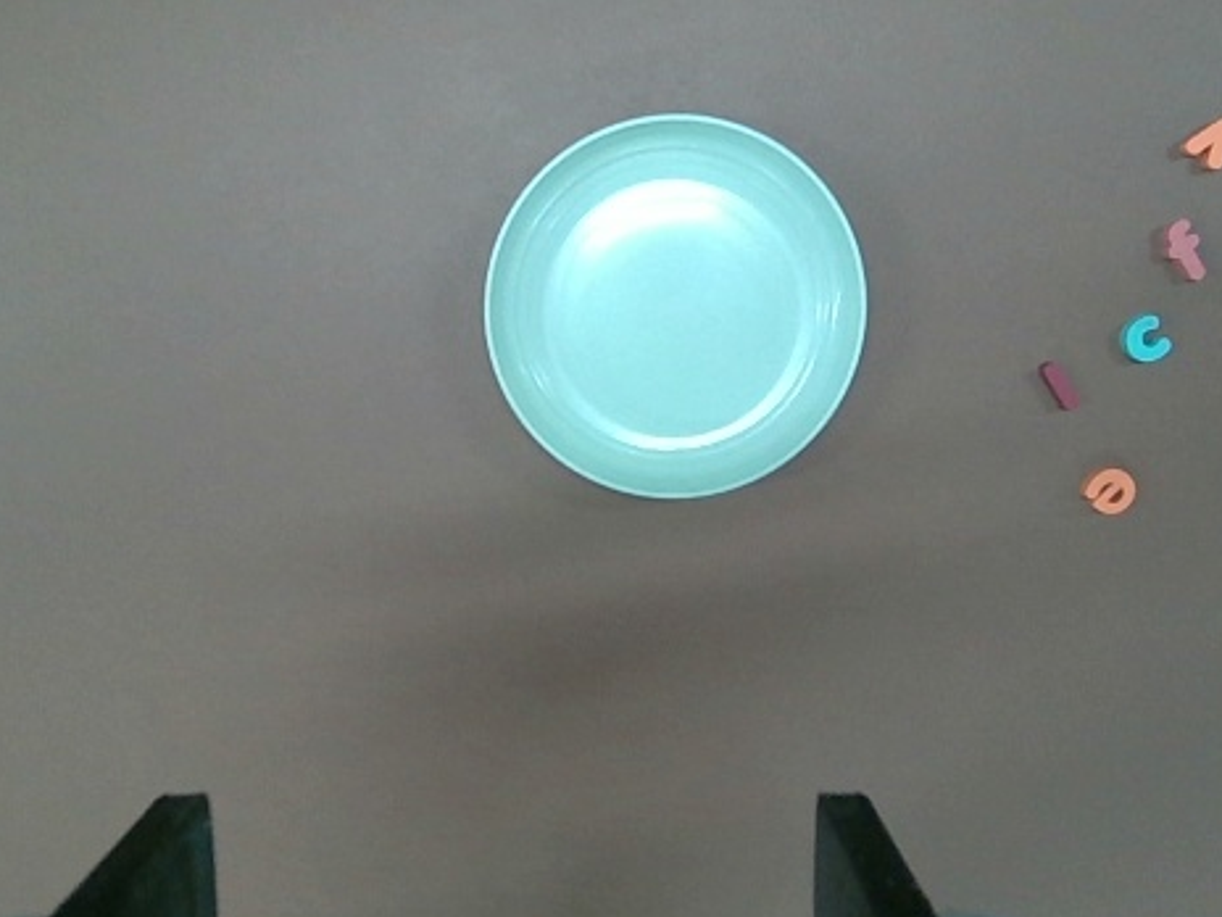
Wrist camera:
Prompt: Would the blue plate at (675, 285) make it through a 0.09 m-wide passage?
Options: No | Yes
Response: No

